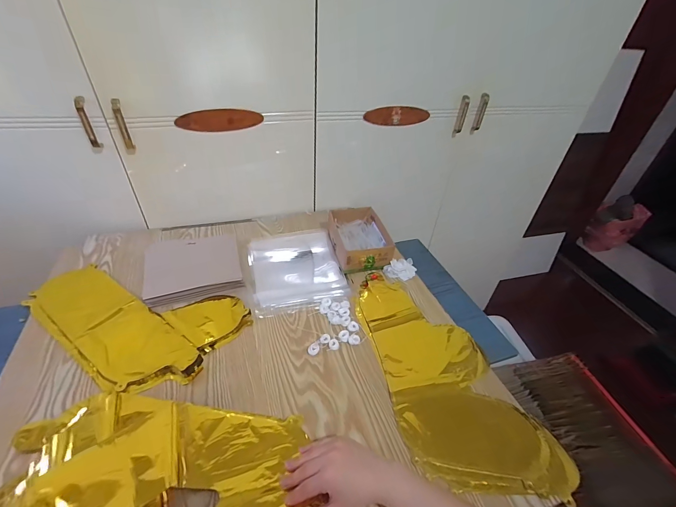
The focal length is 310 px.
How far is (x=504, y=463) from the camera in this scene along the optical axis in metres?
0.491

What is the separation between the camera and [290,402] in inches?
20.32

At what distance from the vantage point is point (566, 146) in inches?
48.77

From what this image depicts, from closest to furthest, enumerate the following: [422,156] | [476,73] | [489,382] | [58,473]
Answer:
1. [58,473]
2. [489,382]
3. [476,73]
4. [422,156]

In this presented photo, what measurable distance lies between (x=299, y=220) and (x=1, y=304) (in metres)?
0.878

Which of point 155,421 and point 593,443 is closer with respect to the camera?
point 155,421

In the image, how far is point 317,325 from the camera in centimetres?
64.0

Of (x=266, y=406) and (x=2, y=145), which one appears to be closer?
(x=266, y=406)

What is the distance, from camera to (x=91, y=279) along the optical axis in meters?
0.683

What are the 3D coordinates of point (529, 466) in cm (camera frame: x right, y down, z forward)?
(29.2, 32.4, 47.9)

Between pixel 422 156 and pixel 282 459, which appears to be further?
pixel 422 156

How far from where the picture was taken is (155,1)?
0.590m

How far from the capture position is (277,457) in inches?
17.65

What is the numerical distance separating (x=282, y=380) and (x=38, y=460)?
0.340 meters

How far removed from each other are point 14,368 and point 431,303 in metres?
0.785

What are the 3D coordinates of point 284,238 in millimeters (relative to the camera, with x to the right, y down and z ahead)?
(-147, -41, 872)

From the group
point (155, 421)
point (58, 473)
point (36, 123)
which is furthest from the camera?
point (36, 123)

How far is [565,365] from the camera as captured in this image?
0.936m

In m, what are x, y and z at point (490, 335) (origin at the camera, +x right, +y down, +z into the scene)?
(0.345, 0.186, 0.712)

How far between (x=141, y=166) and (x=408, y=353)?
0.744 metres

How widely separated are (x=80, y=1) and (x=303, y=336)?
0.734m

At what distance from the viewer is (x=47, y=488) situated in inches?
13.70

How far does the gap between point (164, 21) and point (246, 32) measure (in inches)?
6.02
